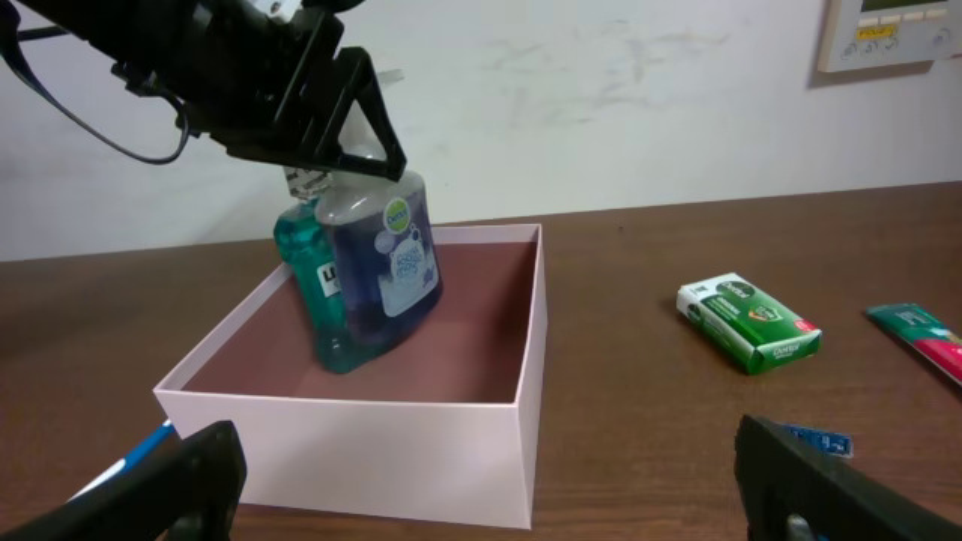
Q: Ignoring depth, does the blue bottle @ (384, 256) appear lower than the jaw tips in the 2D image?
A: No
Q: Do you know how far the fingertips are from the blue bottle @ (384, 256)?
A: Roughly 231 millimetres
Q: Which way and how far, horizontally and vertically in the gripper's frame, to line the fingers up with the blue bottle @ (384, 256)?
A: 61 millimetres left and 52 millimetres down
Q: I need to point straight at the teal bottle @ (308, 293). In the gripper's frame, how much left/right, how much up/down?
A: 125 millimetres left and 94 millimetres down
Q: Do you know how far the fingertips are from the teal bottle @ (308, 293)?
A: Roughly 291 millimetres
